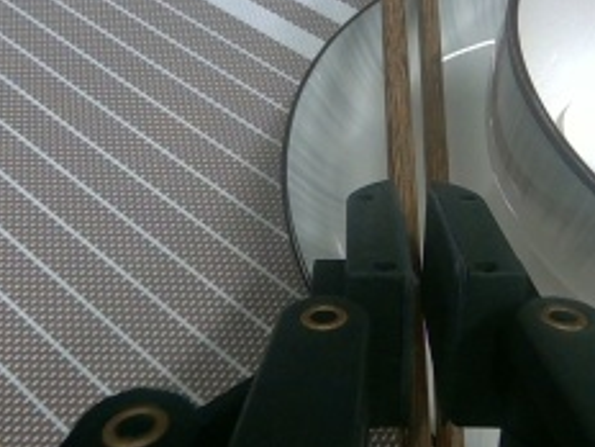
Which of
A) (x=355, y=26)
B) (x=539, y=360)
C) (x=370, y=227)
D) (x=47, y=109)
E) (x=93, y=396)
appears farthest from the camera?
(x=47, y=109)

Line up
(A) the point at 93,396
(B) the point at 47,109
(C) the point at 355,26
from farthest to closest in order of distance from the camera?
1. (B) the point at 47,109
2. (C) the point at 355,26
3. (A) the point at 93,396

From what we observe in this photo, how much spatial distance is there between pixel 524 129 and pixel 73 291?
0.131m

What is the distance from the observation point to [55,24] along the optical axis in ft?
0.736

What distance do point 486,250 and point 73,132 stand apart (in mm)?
159

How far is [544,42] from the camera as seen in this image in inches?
5.30

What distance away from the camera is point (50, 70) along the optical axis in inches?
8.35

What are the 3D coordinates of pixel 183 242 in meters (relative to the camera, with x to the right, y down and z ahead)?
(-0.034, 0.006, 0.173)

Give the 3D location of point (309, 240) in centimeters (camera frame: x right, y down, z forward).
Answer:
(0.3, 0.4, 13.8)

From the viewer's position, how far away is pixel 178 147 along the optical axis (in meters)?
0.191

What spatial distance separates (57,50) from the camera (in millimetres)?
217

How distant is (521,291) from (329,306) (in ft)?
0.089

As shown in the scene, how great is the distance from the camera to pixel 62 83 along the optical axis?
0.208 m

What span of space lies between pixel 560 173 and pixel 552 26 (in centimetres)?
5.9

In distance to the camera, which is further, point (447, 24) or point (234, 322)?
point (447, 24)

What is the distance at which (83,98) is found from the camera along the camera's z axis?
0.669 ft

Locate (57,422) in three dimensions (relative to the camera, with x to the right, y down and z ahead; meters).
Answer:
(-0.060, 0.051, 0.150)

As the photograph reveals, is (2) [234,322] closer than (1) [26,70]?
Yes

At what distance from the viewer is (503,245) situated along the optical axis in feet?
0.270

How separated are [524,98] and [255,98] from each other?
0.384 feet

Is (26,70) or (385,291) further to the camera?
(26,70)

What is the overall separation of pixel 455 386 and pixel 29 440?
117 millimetres

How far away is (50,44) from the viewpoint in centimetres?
21.9
